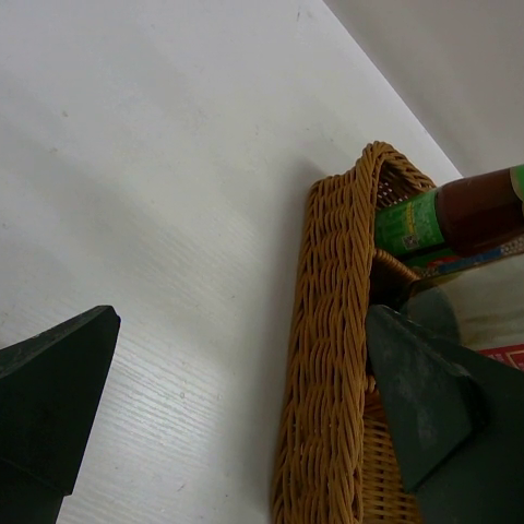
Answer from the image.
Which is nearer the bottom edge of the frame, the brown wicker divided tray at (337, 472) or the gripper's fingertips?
the brown wicker divided tray at (337, 472)

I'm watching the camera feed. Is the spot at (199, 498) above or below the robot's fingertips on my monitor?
below

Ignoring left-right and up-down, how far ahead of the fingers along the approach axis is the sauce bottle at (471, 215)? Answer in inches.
about 4.3 inches

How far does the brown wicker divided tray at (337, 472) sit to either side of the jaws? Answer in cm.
4.7 centimeters right

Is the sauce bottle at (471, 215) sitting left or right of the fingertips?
right

